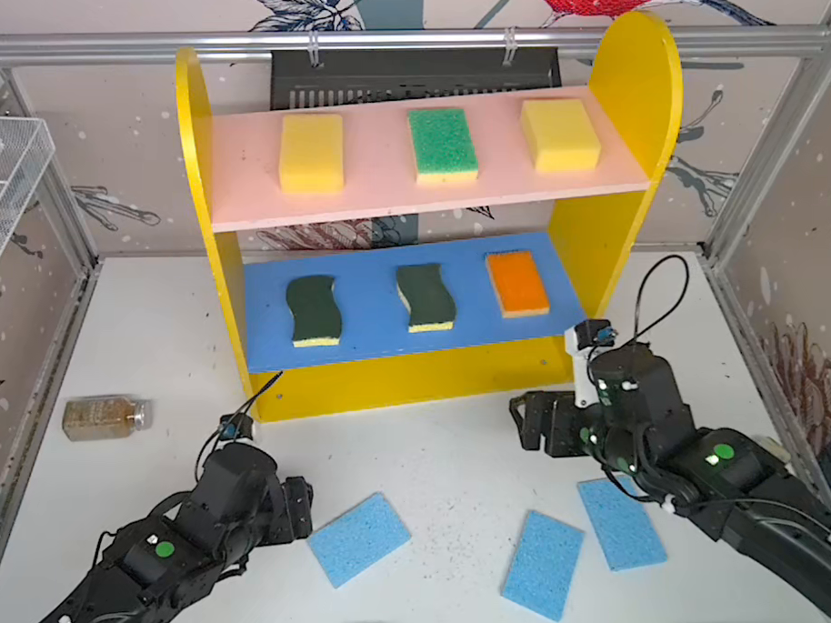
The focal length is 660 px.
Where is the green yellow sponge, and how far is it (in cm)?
(444, 155), 73.9 cm
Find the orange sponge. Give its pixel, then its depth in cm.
(520, 291), 96.7 cm
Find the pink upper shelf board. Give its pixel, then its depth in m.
(377, 162), 0.758 m
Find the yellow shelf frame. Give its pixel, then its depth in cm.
(647, 88), 68.1 cm
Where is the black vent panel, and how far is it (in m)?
(300, 80), 0.956 m
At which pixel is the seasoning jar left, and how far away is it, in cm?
(96, 417), 96.1 cm
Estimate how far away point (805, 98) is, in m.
0.996
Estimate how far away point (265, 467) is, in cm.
64.1
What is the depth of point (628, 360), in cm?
60.7
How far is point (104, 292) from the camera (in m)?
1.207
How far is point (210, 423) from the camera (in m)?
1.007
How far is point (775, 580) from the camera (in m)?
0.516
